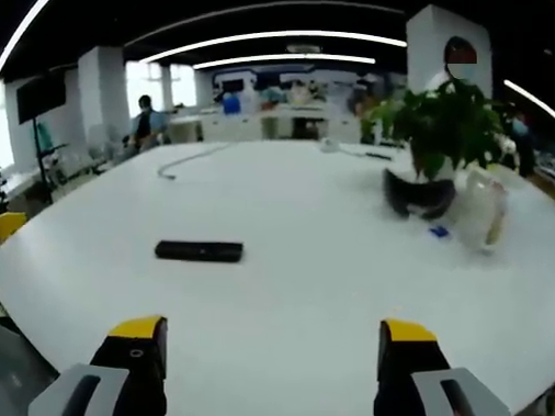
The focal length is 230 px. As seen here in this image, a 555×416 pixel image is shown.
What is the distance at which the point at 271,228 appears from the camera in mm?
425

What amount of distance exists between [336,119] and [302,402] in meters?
2.598

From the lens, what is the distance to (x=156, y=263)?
0.334 metres

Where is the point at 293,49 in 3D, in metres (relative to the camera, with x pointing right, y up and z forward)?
(0.385, 3.563, 4.351)

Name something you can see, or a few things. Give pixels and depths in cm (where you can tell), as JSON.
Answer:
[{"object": "potted plant", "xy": [442, 146], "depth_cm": 38.6}, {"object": "clear bottle", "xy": [479, 212]}, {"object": "remote control", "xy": [200, 250], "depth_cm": 34.7}, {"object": "bench", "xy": [291, 279], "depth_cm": 30.9}]

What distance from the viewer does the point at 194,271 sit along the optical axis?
1.056ft

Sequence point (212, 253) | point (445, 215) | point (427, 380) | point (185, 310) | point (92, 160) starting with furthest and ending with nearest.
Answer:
1. point (92, 160)
2. point (445, 215)
3. point (212, 253)
4. point (185, 310)
5. point (427, 380)

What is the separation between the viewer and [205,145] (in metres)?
1.114

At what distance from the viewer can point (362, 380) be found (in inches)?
6.75

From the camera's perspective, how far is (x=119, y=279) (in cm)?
29.3

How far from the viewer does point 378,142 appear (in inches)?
89.71

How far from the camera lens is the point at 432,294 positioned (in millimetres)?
257

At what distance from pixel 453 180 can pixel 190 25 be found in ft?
15.036

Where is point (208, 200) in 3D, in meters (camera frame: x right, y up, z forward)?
(-0.164, 0.018, 0.539)

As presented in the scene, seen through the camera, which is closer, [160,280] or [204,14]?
[160,280]

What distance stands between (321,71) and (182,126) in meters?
3.202

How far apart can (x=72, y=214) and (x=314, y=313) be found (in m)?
0.697
